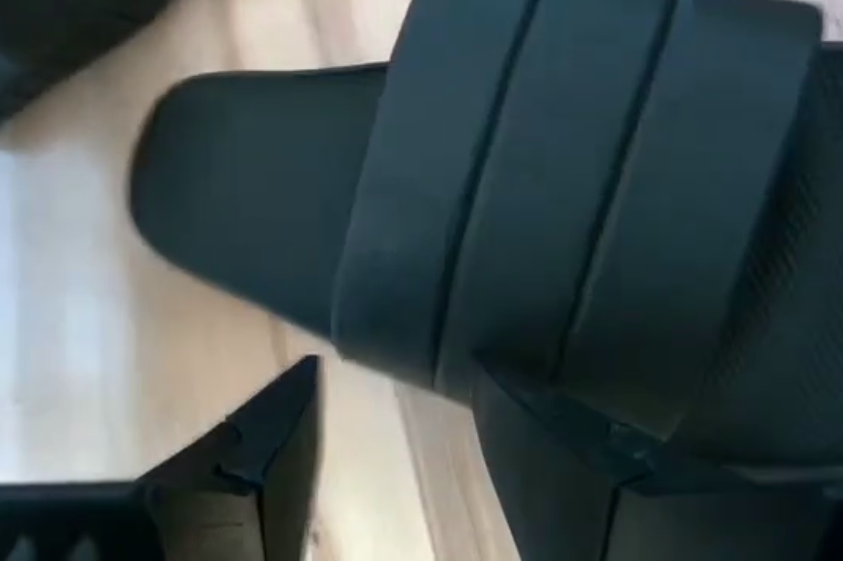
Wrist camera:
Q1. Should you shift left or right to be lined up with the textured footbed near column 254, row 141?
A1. Left.

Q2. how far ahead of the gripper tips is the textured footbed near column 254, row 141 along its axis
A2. 4.2 in.

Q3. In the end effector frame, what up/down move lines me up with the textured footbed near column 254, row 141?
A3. Up 1.5 in.

